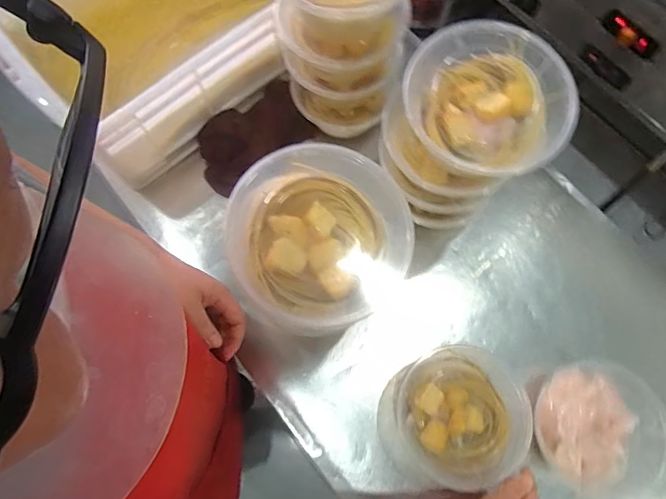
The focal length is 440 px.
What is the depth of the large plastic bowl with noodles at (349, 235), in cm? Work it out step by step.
Edge pixels: (319, 143), (319, 336)
True size: about 18.7 cm
Apparent size = 336 - 143 = 193 px
Distance from the camera = focal length * true size / apparent size = 440 * 18.7 / 193 = 42.6 cm
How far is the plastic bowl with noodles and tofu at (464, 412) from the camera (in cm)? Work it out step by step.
Edge pixels: (377, 421), (532, 421)
True size: about 21.4 cm
Apparent size = 532 - 377 = 155 px
Distance from the camera = focal length * true size / apparent size = 440 * 21.4 / 155 = 60.7 cm
